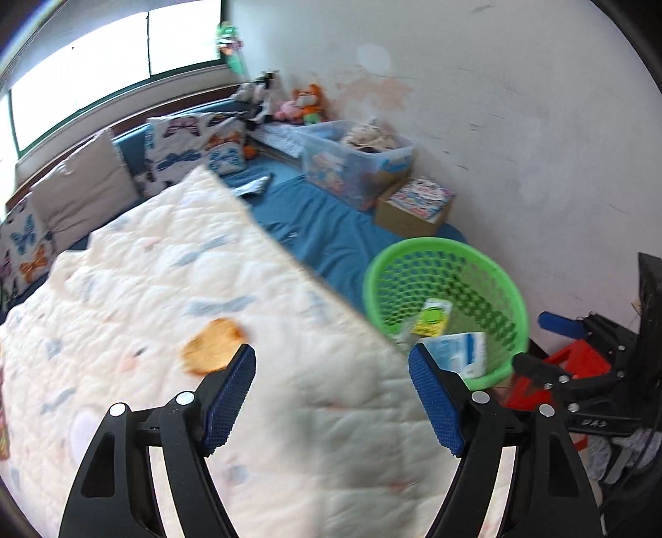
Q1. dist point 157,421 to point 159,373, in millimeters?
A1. Best guess: 188 mm.

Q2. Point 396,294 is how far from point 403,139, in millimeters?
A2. Roughly 754 mm.

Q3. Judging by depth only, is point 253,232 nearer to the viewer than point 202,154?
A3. yes

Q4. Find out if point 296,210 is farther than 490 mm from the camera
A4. yes

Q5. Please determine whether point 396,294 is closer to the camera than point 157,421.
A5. no

